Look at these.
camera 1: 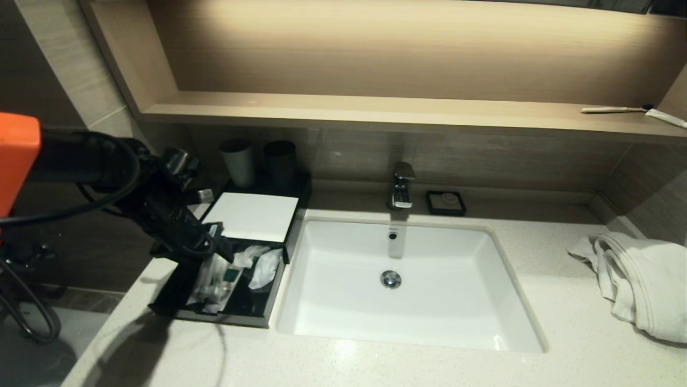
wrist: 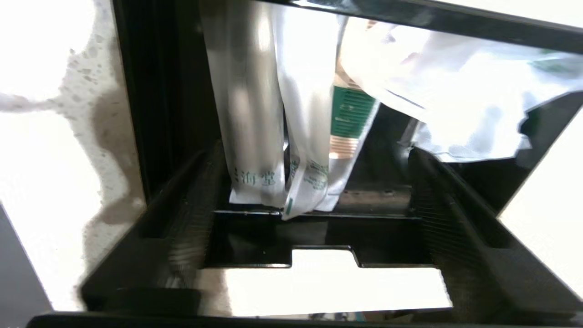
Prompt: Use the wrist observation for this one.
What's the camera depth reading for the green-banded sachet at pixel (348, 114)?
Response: 16.3 centimetres

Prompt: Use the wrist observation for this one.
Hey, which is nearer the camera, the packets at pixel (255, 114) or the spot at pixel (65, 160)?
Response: the packets at pixel (255, 114)

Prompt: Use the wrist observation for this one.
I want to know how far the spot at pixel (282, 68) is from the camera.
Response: 13.7 centimetres

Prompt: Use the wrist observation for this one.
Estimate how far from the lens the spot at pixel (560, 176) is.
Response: 24.6 centimetres

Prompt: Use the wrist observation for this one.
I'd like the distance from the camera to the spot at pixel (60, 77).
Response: 15.3 centimetres

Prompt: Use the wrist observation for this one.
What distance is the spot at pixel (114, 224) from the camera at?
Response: 20.7 centimetres

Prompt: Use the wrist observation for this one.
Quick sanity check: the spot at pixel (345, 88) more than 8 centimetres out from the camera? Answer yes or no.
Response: yes

